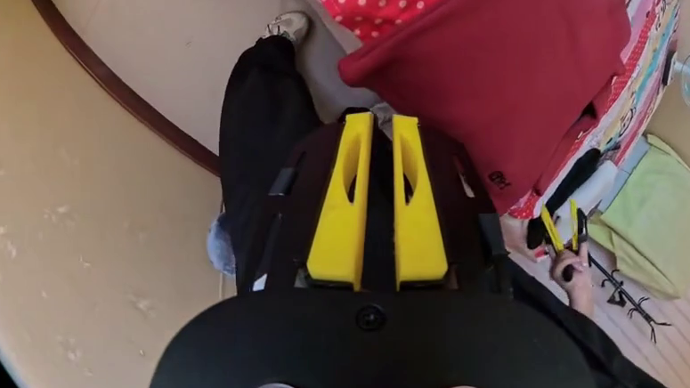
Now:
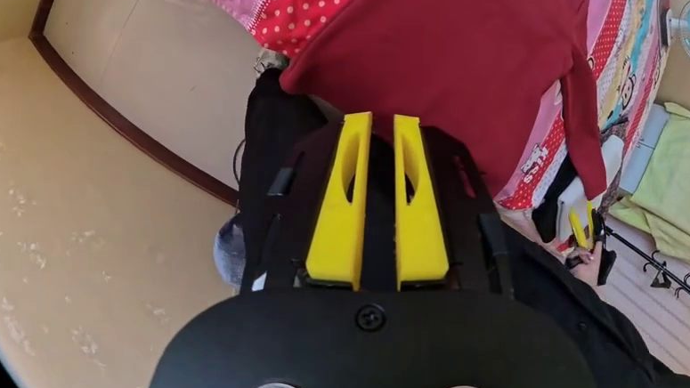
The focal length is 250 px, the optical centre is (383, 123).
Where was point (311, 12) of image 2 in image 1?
out of view
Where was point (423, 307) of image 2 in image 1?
on the gripper
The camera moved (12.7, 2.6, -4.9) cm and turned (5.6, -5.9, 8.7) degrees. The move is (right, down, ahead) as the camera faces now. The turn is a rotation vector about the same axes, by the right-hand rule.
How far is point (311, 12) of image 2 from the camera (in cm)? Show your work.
Same point in image 1: out of view, so can't triangulate
Estimated depth ~ 29.6 cm
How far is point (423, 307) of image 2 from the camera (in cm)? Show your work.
Same point in image 1: it moves with the camera, so can't triangulate
Estimated depth ~ 4.8 cm
